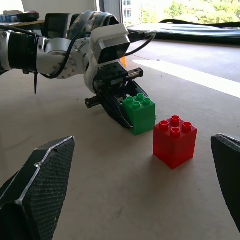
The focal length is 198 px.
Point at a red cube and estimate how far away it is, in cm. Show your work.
Location: (174, 140)
Opposite edges: (153, 139), (195, 145)
Span in pixels = sqrt((195 - 153)^2 + (145 - 139)^2) = 42 px
Physical span: about 4.3 cm
Distance = focal length * physical span / span in pixels = 198 * 4.3 / 42 = 20.3 cm
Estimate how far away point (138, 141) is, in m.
0.244
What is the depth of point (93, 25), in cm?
104.5
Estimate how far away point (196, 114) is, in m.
0.286
